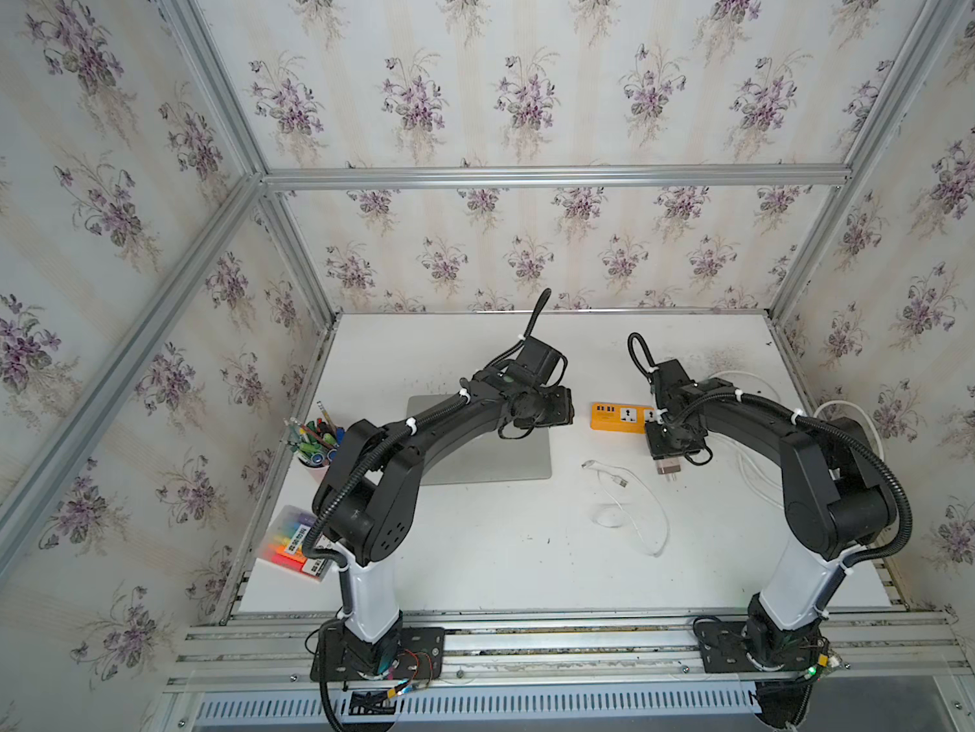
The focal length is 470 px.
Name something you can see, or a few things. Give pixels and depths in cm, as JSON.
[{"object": "pink pen cup", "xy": [315, 443], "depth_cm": 86.8}, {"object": "silver closed laptop", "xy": [528, 458], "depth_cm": 95.7}, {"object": "aluminium front rail", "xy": [484, 649], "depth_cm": 75.4}]
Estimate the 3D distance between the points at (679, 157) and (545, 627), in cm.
92.5
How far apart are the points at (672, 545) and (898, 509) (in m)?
0.42
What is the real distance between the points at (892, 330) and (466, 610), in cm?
92.8
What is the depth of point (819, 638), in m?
0.75
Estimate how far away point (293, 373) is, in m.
1.10
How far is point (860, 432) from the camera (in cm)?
51.2
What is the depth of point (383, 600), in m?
0.61
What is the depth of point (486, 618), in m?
0.80
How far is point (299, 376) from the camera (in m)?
1.13
